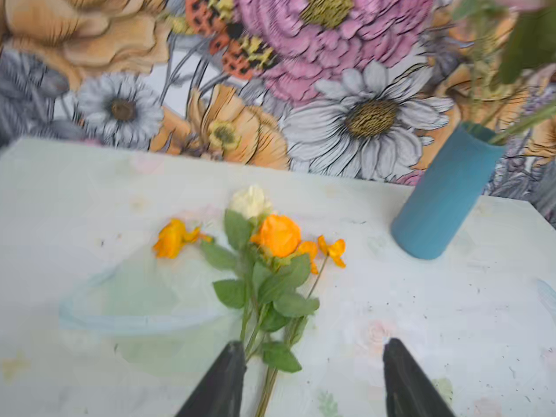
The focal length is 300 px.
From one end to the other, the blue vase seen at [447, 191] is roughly 0.22m.
